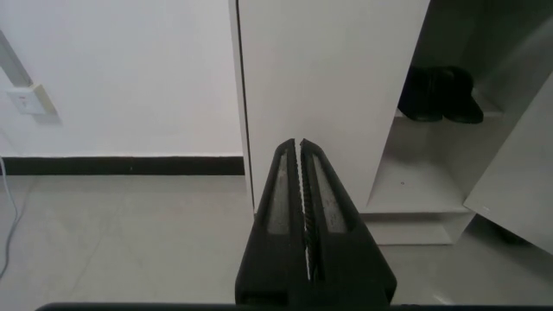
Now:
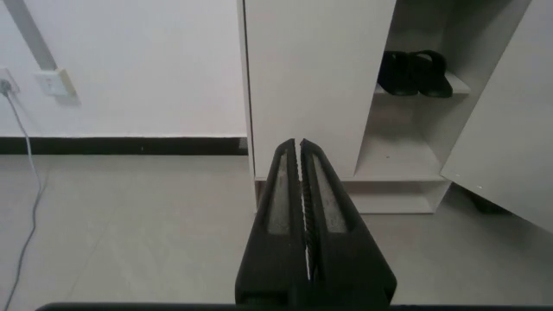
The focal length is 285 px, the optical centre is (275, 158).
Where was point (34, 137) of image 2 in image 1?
[11, 157]
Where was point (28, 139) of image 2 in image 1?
[3, 160]
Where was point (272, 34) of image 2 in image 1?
[274, 56]
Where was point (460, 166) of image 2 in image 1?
[489, 199]
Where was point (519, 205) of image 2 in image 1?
out of view
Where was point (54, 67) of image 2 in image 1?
[29, 84]
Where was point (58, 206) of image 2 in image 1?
[35, 236]
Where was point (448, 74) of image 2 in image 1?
[477, 96]
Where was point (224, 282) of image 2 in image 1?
out of view
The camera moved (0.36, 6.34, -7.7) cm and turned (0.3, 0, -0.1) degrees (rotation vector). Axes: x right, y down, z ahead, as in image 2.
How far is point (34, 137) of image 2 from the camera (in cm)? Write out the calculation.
Same point in image 1: (11, 157)
Lens distortion: small
Without the rotation = (11, 157) rotated by (-0.3, 0, 0.1) degrees = (11, 158)
Parallax in x = 11 - 34 = -23 px
Pixels from centre = 11 - 275 = -264 px
Depth = (focal length * move right - pixels from centre * move ahead) / parallax = (285 * 0.36 - (-264) * (-7.7)) / (-23) = (102.6 - 2032.8) / (-23) = -1930.2 / (-23) = 83.9 cm
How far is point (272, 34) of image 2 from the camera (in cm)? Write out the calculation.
Same point in image 1: (274, 56)
Lens distortion: small
Without the rotation = (274, 56) rotated by (-0.3, 0, 0.1) degrees = (274, 58)
Parallax in y = 58 - 34 = 24 px
Pixels from centre = 58 - 158 = -100 px
Depth = (focal length * move down - pixels from centre * move ahead) / parallax = (285 * 6.34 - (-100) * (-7.7)) / 24 = (1806.9 - 770) / 24 = 1036.9 / 24 = 43.2 cm
